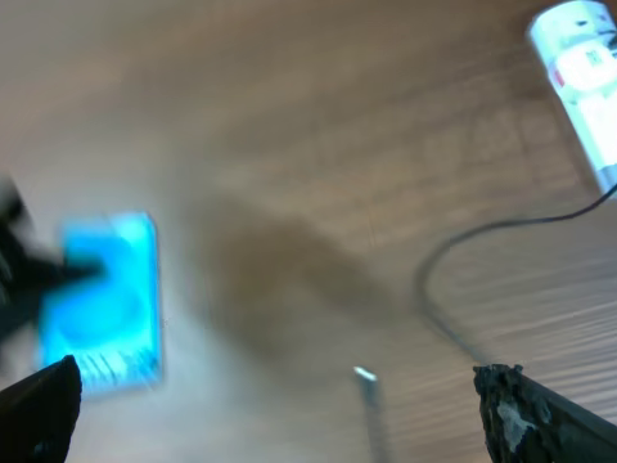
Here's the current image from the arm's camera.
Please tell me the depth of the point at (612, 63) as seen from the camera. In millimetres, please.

398

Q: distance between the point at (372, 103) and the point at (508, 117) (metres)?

0.148

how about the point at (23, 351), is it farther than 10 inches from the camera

yep

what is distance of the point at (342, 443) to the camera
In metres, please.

0.434

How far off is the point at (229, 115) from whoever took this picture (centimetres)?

52.7

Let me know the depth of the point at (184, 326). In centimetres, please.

48.5

